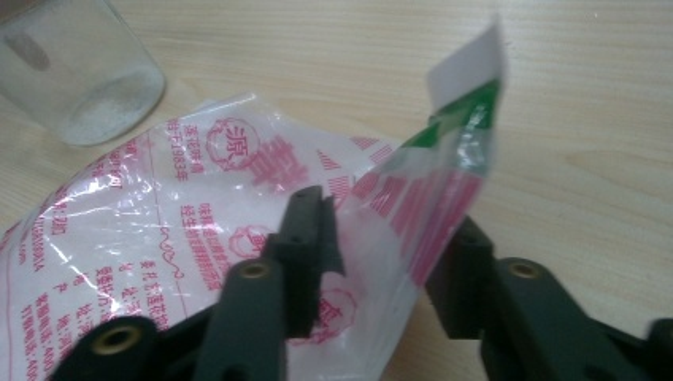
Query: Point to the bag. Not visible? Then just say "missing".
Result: (197, 207)
